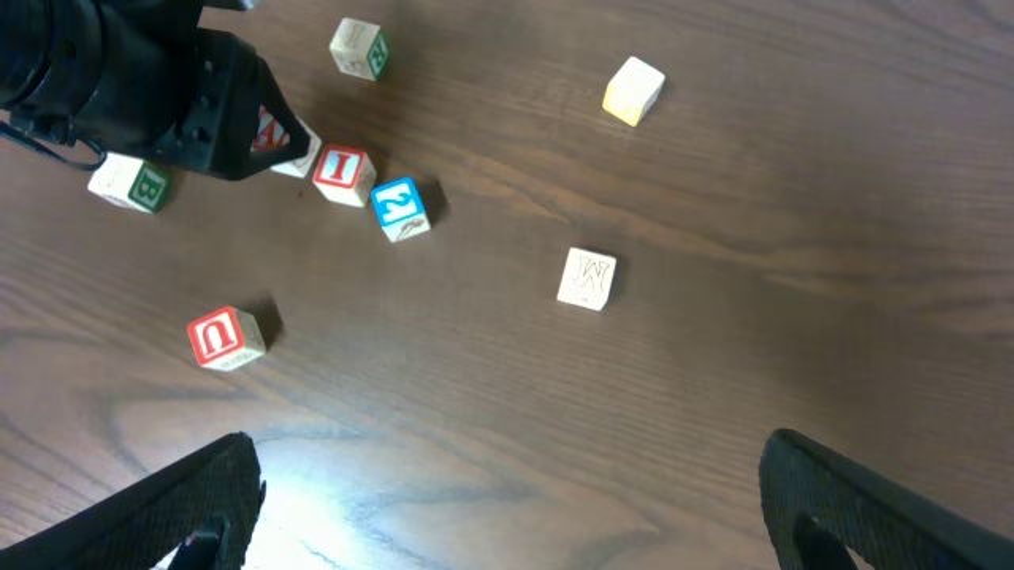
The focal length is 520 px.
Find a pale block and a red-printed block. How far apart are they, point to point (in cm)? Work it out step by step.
Pale block: at (587, 284), depth ≈ 32.4 cm
Red-printed block: at (227, 341), depth ≈ 31.9 cm
Gap in the image plane ≈ 22.8 cm
Depth gap = 32.4 − 31.9 = 0.5 cm
Total distance = √(gap in the image plane² + depth gap²) = √(22.8² + 0.5²) = 22.8 cm
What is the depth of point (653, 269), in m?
0.35
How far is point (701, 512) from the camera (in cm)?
31.3
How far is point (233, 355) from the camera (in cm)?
32.3
